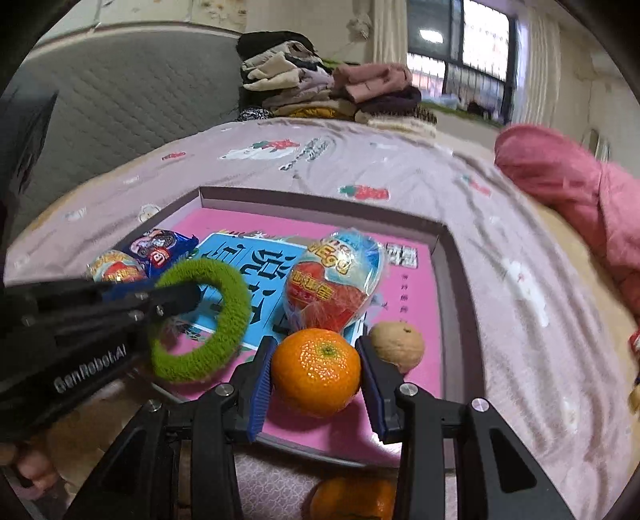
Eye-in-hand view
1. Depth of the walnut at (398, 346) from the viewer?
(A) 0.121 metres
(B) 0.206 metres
(A) 0.121 metres
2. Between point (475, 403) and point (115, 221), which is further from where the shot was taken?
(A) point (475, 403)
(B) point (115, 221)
(B) point (115, 221)
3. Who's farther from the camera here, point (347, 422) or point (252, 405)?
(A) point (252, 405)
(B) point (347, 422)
(B) point (347, 422)
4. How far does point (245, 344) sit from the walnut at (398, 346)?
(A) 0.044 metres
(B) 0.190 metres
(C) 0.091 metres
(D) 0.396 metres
(C) 0.091 metres
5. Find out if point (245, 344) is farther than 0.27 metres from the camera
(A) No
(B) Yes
(A) No
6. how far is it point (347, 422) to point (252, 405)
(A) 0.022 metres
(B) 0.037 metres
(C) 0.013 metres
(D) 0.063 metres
(D) 0.063 metres
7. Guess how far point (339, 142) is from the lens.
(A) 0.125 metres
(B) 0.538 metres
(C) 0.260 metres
(B) 0.538 metres
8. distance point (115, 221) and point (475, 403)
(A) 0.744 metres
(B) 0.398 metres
(B) 0.398 metres
